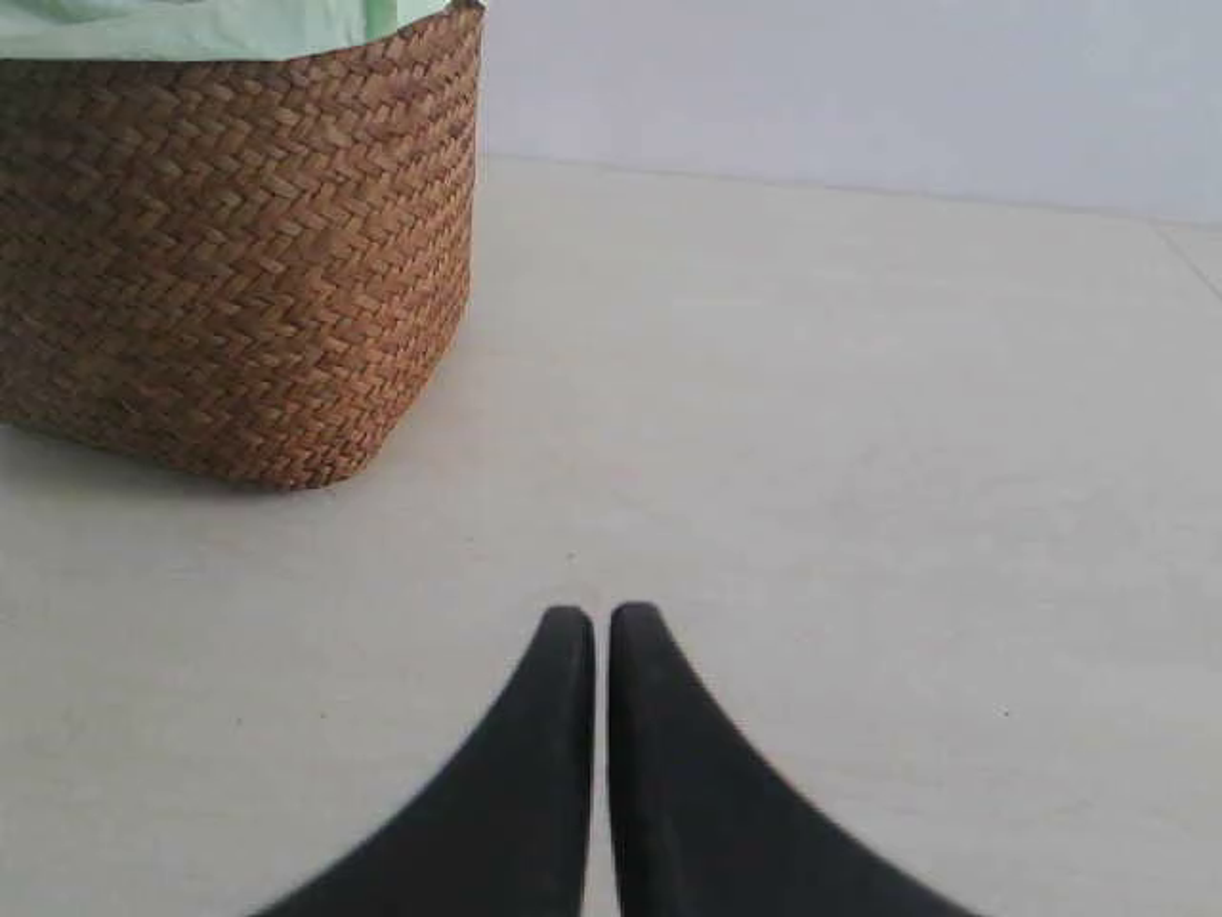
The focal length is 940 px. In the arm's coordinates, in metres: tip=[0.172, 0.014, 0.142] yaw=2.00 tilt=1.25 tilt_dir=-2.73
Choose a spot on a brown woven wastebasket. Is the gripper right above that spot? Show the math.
Brown woven wastebasket: at (230, 249)
Where the gripper would land: below the picture
Error right in the picture ≈ -0.112 m
Error up in the picture ≈ 0.188 m
Picture right, in the arm's axes = (cos(yaw), sin(yaw)) = (cos(2.00), sin(2.00)) = (-0.416, 0.909)
Picture up, in the arm's axes = (-sin(yaw), cos(yaw)) = (-0.909, -0.416)
Move = error right * picture right + error up * picture up = -0.112 * (-0.416, 0.909) + 0.188 * (-0.909, -0.416) = (-0.124, -0.180) m
New position = tip + move = (0.172, 0.014) + (-0.124, -0.180) = (0.048, -0.166) m
Distance to move = sqrt((-0.124)^2 + (-0.180)^2) = 0.219 m
Lined up (within 0.02 m)? 0.219 >= 0.02, so no
